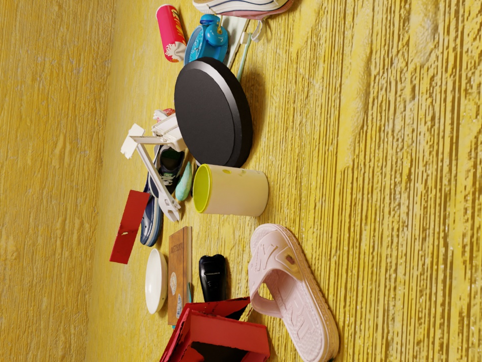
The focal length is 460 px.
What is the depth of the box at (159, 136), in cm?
106.5
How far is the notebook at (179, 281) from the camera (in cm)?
114.9
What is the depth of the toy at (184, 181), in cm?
116.4
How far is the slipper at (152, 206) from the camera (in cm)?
142.2
